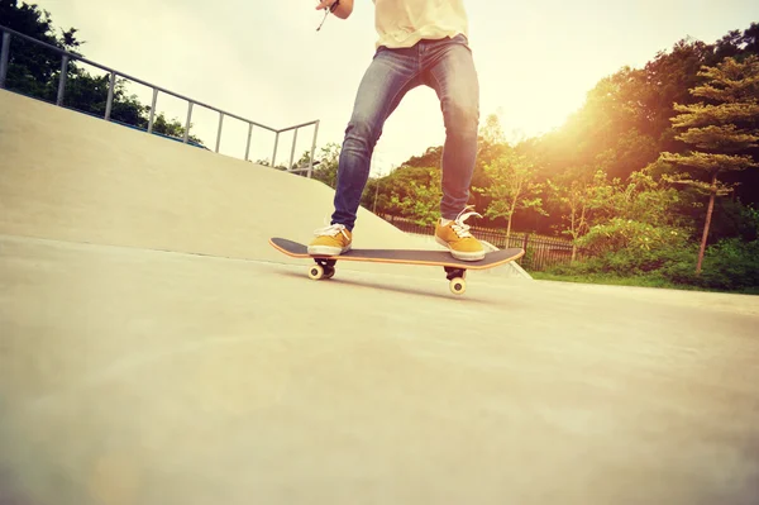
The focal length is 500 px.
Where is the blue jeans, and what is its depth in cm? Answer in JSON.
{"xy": [390, 94], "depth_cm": 160.0}
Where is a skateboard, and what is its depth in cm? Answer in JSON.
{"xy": [399, 257], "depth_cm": 163.8}
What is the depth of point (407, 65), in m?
1.607
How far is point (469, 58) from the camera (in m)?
1.582
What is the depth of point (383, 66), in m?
1.617
